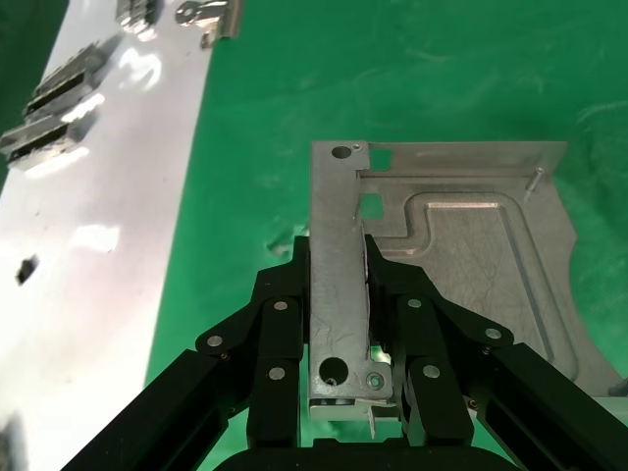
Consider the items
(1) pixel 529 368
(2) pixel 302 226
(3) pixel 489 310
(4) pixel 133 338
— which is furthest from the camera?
(4) pixel 133 338

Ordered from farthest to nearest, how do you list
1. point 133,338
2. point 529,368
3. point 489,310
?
point 133,338, point 489,310, point 529,368

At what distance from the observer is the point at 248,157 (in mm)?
263

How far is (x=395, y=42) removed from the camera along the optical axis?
0.253m

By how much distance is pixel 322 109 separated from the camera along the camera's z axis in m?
0.256

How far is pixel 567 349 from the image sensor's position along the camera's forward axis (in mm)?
155

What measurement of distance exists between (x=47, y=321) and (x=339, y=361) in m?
0.385

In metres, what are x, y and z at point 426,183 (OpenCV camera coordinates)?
(0.053, -0.025, 0.201)

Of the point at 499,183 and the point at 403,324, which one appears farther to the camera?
the point at 499,183

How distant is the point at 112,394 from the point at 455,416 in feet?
1.110

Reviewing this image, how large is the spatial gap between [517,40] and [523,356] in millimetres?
190

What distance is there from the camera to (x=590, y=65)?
0.206 metres

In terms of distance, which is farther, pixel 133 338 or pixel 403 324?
pixel 133 338

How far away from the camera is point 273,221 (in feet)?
0.791

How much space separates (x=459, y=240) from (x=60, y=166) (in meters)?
0.476

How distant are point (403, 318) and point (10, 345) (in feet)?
1.477

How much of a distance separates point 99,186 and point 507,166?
0.402 meters

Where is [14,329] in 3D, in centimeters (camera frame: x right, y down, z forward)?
(-30.1, 9.4, 41.7)

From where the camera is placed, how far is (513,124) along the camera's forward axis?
0.690ft

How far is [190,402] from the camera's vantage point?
0.293ft

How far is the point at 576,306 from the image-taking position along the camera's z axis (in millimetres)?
175

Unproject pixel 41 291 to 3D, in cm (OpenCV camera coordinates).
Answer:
(-27.3, 5.7, 41.9)

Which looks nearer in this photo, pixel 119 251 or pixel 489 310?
pixel 489 310
